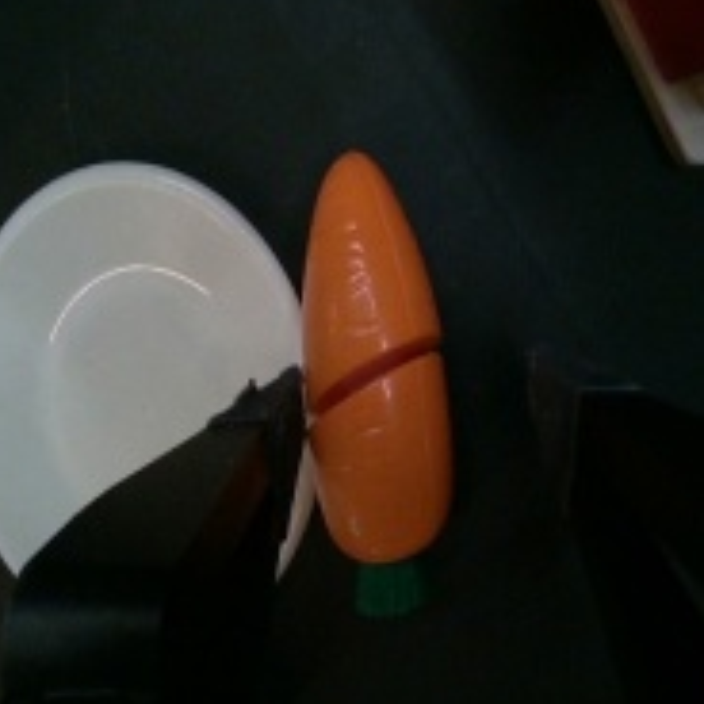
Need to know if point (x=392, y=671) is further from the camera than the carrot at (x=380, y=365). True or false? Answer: true
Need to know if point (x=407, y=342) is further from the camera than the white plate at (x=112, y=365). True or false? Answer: false
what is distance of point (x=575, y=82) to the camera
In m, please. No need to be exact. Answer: It's 0.14 m away.
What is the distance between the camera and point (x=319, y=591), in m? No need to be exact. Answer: It's 0.16 m away.
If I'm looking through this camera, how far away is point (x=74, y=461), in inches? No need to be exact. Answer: It's about 6 in away.
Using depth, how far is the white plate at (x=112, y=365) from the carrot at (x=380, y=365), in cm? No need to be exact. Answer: Looks like 7 cm.
